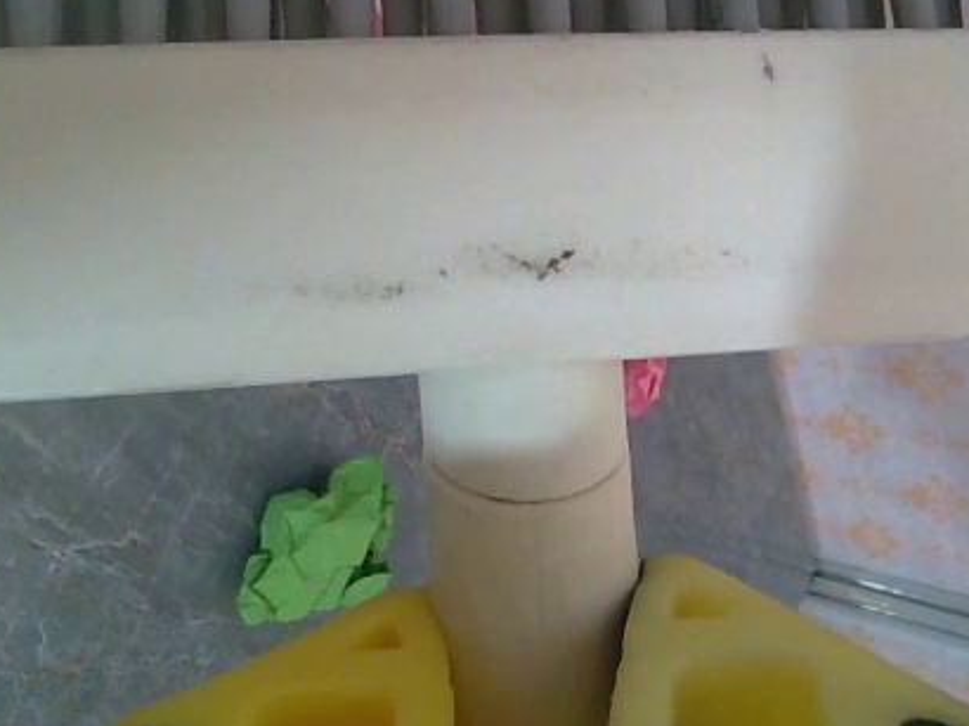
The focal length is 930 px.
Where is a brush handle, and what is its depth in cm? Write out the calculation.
Position in the image: (525, 445)
Opposite edges: (437, 609), (628, 599)
Size in pixels = sqrt((628 - 437)**2 + (609 - 599)**2) = 191 px
Real size ~ 1.7 cm
Depth = focal length * real size / size in pixels = 930 * 1.7 / 191 = 8.3 cm
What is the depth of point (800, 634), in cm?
7.6
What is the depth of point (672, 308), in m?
0.08
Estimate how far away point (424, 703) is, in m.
0.07
